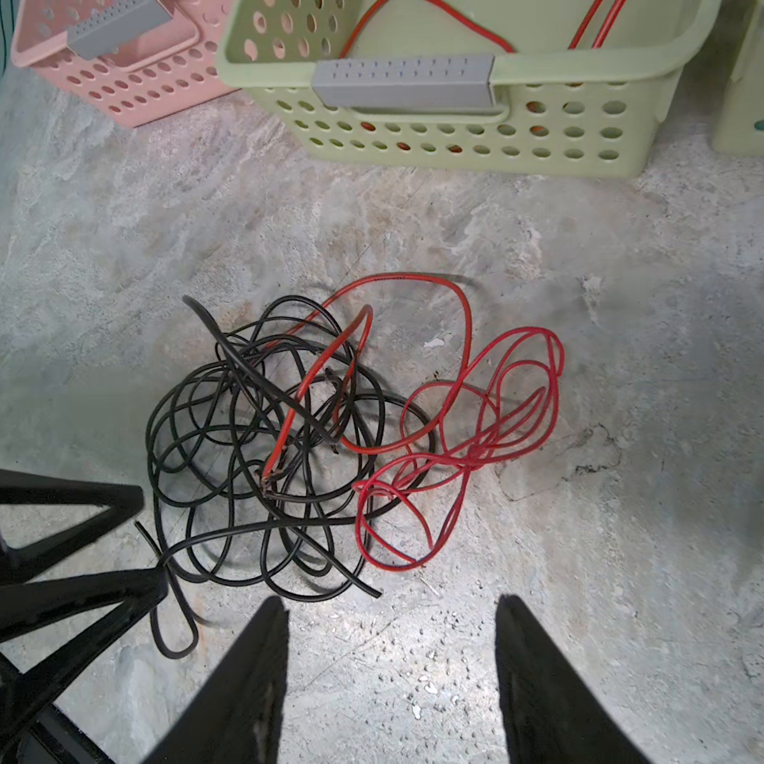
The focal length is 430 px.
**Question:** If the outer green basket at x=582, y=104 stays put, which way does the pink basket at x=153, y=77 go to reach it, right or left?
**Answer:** right

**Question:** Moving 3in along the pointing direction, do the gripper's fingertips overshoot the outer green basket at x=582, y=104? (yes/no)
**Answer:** no

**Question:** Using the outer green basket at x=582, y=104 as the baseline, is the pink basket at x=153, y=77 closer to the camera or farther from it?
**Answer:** farther

